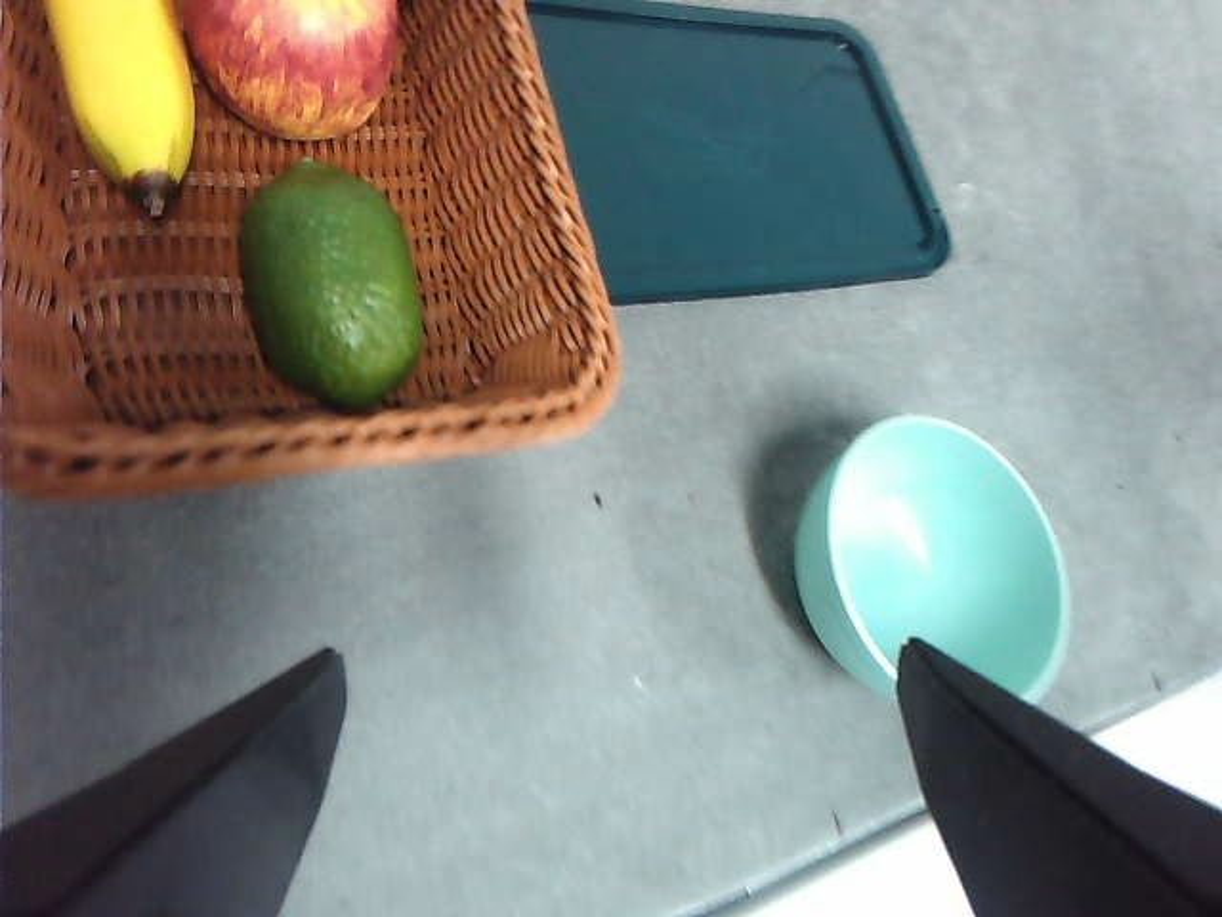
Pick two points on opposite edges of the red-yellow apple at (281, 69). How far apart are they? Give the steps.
Real size ≈ 6.3 cm
Edges: (201, 69), (390, 69)
Apparent size = 390 - 201 = 189 px
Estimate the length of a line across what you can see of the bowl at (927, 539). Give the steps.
Real size ≈ 11.6 cm
Edges: (796, 551), (1061, 562)
Apparent size = √((1061 - 796)² + (562 - 551)²) = 265 px
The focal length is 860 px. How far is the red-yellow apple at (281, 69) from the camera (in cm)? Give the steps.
Distance from the camera = focal length · real size / apparent size = 860 · 6.3 / 189 = 28.7 cm
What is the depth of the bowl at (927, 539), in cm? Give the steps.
Distance from the camera = focal length · real size / apparent size = 860 · 11.6 / 265 = 37.6 cm
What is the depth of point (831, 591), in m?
0.329
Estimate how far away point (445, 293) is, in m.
0.343
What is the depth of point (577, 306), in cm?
30.5
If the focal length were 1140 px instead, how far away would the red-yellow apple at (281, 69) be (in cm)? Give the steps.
Distance from the camera = focal length · real size / apparent size = 1140 · 6.3 / 189 = 38.0 cm
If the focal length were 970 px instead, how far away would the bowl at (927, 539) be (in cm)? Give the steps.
Distance from the camera = focal length · real size / apparent size = 970 · 11.6 / 265 = 42.5 cm
